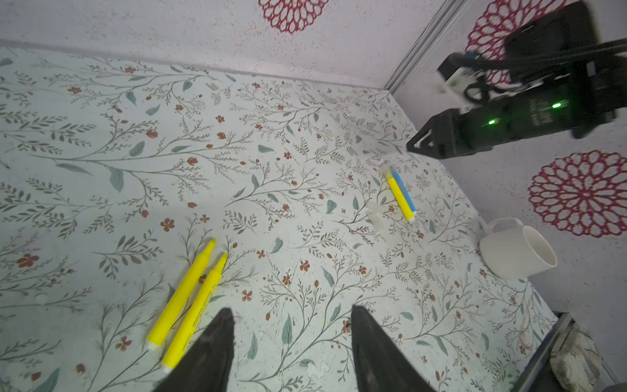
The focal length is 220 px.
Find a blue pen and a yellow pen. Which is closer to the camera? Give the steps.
Blue pen: at (395, 173), depth ≈ 49.0 cm
Yellow pen: at (190, 330), depth ≈ 22.8 cm
Depths: 22.8 < 49.0
Answer: yellow pen
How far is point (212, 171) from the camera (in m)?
0.338
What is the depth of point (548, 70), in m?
0.249
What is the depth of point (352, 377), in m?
0.273
